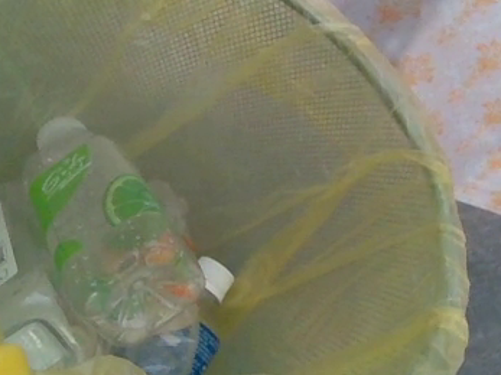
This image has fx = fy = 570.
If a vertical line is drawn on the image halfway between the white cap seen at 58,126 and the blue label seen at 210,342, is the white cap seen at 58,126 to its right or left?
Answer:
left
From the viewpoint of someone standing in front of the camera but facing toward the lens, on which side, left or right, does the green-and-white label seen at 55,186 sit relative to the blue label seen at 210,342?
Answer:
right
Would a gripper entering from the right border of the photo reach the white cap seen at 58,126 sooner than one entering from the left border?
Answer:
no
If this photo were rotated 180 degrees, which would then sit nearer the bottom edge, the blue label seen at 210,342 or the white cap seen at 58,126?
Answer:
the white cap
